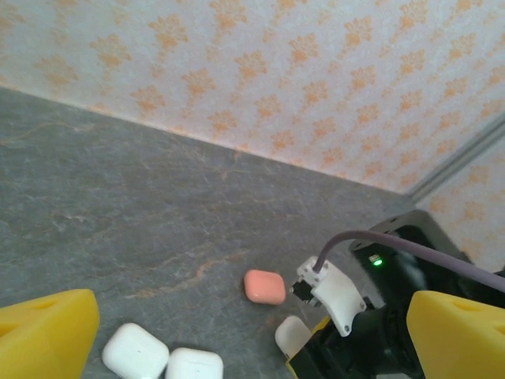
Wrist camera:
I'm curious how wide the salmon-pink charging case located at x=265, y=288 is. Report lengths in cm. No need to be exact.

4 cm

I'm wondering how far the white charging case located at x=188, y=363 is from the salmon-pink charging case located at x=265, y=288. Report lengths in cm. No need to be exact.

14 cm

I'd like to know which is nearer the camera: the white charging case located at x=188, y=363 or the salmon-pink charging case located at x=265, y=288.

The white charging case

